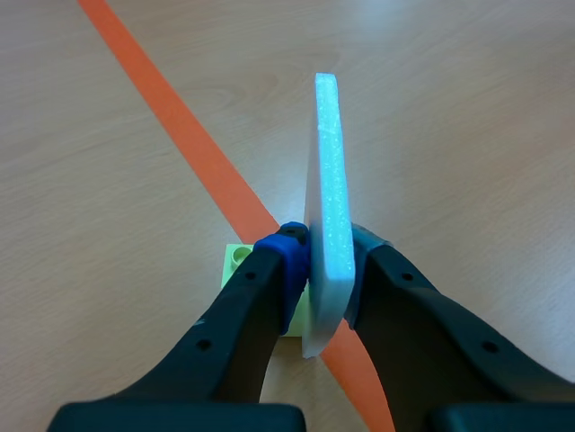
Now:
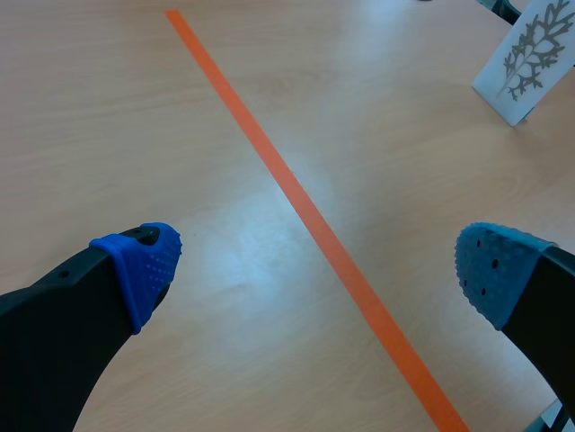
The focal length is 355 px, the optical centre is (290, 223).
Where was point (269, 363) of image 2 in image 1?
out of view
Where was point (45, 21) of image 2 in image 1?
out of view
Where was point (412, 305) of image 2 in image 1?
out of view
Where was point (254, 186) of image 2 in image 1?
hidden
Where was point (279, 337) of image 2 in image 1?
out of view
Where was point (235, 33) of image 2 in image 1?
[191, 15]
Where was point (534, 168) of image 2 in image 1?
out of view
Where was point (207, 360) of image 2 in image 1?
out of view
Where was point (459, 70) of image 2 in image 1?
[574, 8]
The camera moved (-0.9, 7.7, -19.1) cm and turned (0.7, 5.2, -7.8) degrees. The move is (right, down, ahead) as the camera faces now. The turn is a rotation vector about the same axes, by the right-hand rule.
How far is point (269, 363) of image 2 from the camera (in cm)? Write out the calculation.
In image 1: out of view, so can't triangulate
Depth by eye ~ 24.3 cm
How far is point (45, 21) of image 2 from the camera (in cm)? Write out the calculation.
In image 1: out of view, so can't triangulate
Depth by eye ~ 41.6 cm
